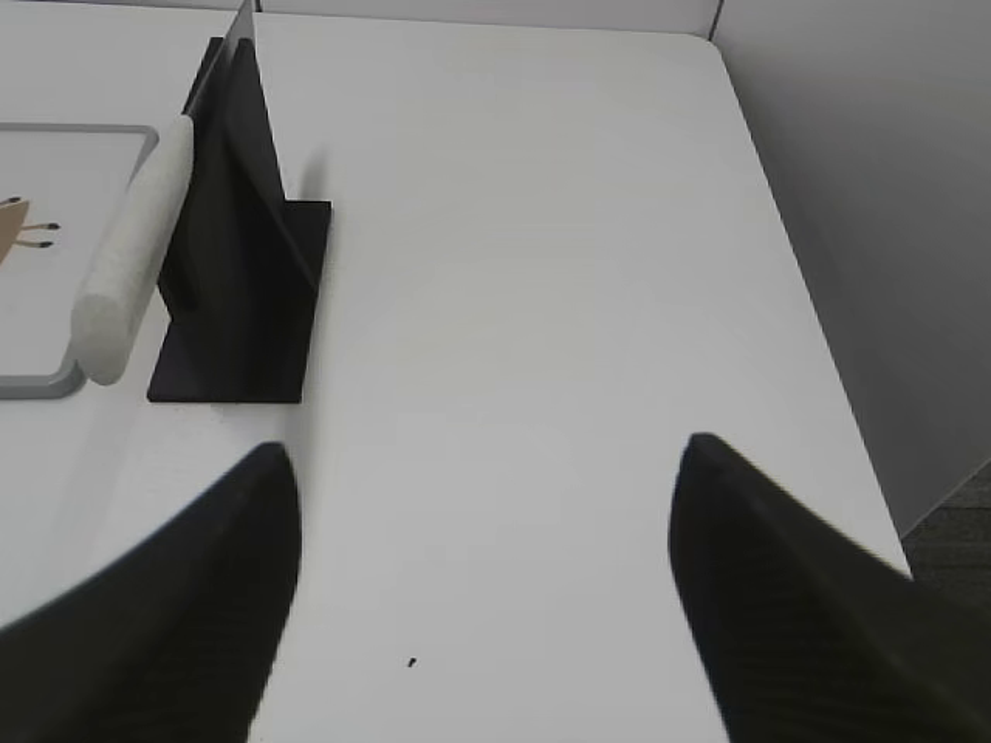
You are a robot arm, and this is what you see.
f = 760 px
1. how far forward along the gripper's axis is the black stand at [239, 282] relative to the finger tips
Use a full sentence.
In the gripper's forward direction, the gap from the tips to the black stand at [239, 282] measures 10.5 inches.
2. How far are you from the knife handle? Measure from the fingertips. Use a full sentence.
The gap between the jaw tips and the knife handle is about 7.4 inches.
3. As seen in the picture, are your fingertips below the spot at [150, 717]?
No.
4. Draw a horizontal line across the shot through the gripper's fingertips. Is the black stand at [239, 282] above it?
Yes.
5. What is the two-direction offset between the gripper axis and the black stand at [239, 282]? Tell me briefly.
Shift 4.8 inches to the left and 2.3 inches down.
